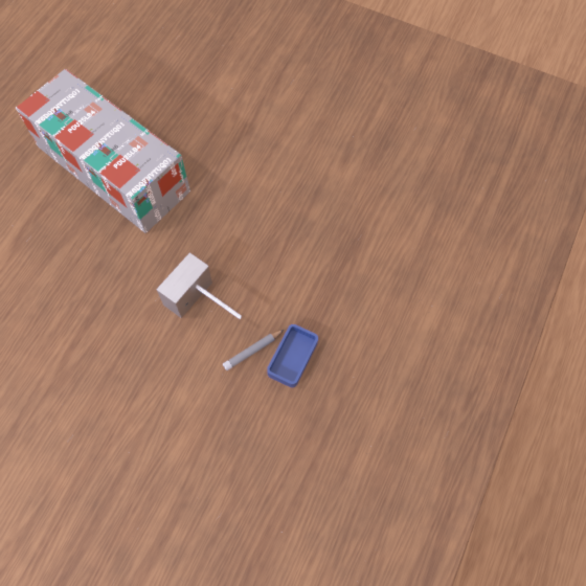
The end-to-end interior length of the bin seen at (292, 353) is 2.5 in.
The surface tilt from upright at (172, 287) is 90°.
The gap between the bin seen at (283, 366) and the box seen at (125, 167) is 9.1 in.
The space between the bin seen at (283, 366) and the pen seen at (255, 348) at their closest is 0.2 in.
